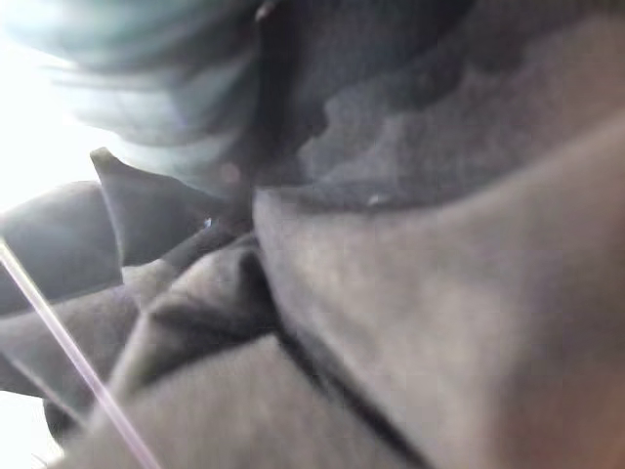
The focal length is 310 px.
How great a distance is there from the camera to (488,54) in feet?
0.21

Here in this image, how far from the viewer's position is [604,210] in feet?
0.28

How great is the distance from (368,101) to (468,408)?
0.280 feet

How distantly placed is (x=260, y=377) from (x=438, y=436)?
5.1cm

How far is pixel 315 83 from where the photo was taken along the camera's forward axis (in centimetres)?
7.5

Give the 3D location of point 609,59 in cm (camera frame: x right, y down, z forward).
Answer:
(6.6, -4.0, 6.2)

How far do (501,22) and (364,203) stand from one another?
0.04m

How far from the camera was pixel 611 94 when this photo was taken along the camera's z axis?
6.4 centimetres

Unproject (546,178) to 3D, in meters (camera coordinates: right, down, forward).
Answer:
(0.070, -0.020, 0.086)

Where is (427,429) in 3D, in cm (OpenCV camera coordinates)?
(2.6, 3.5, 6.0)

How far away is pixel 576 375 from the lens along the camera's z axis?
0.265ft

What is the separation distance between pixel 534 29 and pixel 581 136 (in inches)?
0.94

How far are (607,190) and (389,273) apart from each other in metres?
0.07

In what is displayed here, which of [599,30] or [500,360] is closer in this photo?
[599,30]

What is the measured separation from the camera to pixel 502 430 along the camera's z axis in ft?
0.27

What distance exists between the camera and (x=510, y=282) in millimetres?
90

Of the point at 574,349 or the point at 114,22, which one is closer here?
the point at 114,22

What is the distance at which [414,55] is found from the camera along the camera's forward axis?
6.9 cm

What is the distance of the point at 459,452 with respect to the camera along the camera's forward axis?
8.4 centimetres

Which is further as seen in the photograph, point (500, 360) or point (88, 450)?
point (500, 360)
